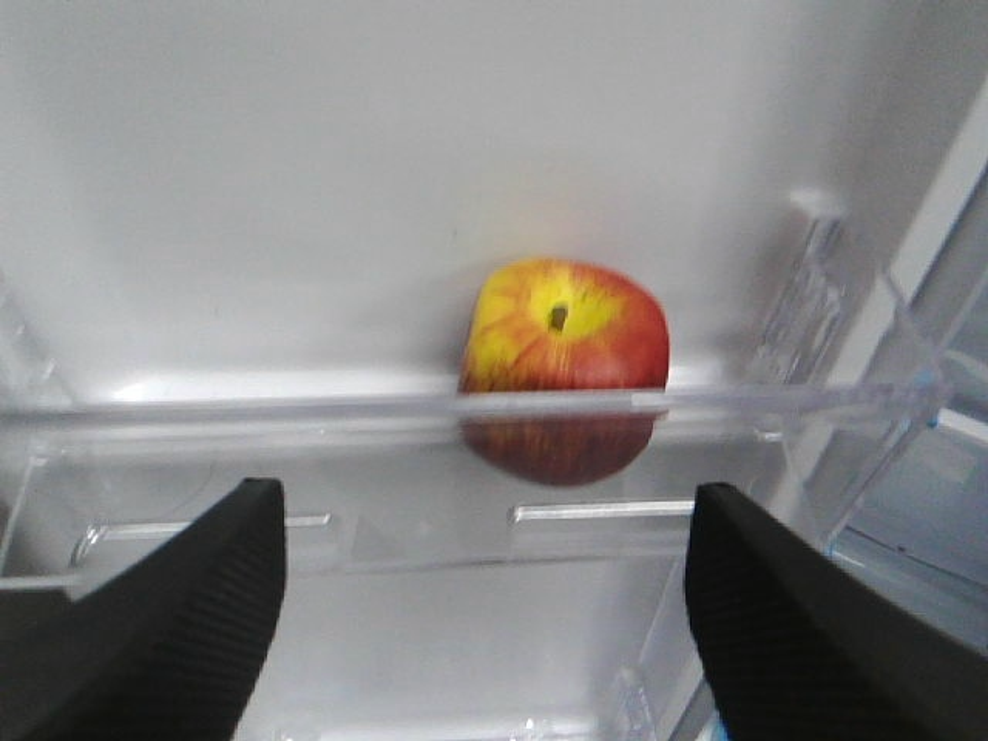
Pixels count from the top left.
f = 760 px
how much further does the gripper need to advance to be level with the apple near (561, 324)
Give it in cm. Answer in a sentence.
The axial distance from the jaws to the apple near (561, 324) is 13.0cm.
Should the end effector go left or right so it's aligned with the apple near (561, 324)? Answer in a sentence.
The side of the gripper that the apple near (561, 324) is on is the right.
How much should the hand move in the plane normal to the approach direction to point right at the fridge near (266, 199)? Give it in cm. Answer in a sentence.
The sideways and vertical offset from the gripper's axis to the fridge near (266, 199) is 7.2cm left and 3.0cm up.
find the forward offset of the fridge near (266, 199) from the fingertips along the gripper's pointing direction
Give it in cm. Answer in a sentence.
The approach-axis offset between the TCP and the fridge near (266, 199) is 14.1cm.
